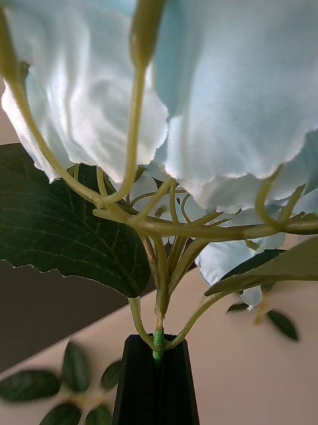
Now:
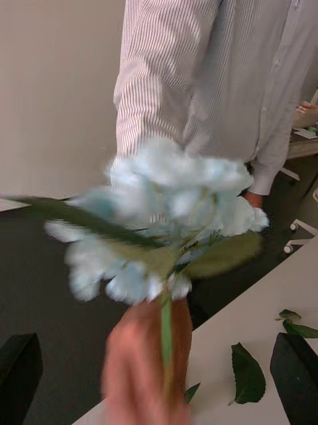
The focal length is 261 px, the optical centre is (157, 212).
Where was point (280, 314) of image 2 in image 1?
out of view
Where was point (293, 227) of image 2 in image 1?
out of view
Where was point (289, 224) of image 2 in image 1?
out of view
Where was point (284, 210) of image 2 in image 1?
out of view
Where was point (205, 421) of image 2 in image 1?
[297, 298]
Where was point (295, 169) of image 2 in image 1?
out of view
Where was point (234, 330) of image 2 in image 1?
out of view
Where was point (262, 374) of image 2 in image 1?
out of view
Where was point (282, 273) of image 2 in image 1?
out of view
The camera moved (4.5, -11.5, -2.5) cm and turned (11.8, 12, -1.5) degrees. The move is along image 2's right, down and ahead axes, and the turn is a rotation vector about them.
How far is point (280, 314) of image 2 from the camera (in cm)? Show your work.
In image 1: out of view, so can't triangulate
Depth by eye ~ 58.1 cm
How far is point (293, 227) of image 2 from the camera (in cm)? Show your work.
In image 1: out of view, so can't triangulate
Depth by eye ~ 227.2 cm
